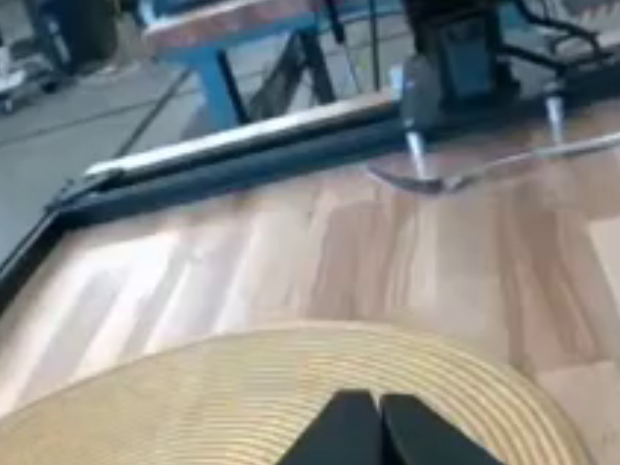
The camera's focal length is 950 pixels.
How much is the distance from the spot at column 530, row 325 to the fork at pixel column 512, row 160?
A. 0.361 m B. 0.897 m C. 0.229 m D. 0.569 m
C

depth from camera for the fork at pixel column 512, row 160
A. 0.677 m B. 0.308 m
A

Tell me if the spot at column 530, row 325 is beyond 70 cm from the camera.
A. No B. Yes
A

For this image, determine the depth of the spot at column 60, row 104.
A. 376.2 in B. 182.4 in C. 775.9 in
B

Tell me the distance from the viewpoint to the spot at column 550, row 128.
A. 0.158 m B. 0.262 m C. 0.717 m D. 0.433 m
C

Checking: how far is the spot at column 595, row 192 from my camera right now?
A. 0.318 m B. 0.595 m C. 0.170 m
B

